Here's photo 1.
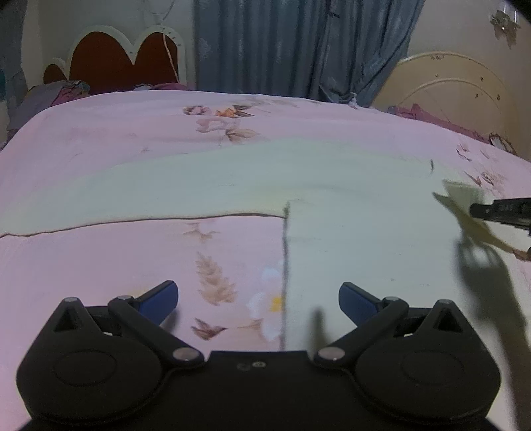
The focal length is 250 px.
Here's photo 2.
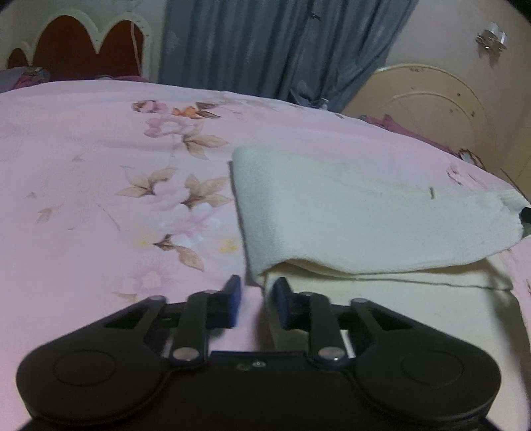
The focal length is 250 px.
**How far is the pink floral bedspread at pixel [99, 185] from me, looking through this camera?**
The estimated depth of the pink floral bedspread at pixel [99, 185] from the camera is 0.181 meters.

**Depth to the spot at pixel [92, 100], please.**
The depth at the spot at pixel [92, 100] is 0.278 meters.

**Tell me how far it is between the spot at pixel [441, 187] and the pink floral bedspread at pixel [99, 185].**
Taking depth into account, the spot at pixel [441, 187] and the pink floral bedspread at pixel [99, 185] are 0.504 meters apart.

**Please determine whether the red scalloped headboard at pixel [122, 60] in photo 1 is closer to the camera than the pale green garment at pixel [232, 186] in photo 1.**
no

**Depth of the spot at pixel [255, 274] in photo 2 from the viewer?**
The spot at pixel [255, 274] in photo 2 appears at a camera distance of 0.152 meters.

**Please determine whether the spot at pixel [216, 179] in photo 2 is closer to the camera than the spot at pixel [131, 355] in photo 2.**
no

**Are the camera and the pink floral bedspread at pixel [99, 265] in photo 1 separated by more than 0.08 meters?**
yes

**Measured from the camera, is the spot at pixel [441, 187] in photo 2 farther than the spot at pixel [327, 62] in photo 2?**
no

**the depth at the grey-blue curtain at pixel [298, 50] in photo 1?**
Measured from the camera, the grey-blue curtain at pixel [298, 50] in photo 1 is 1.186 meters away.

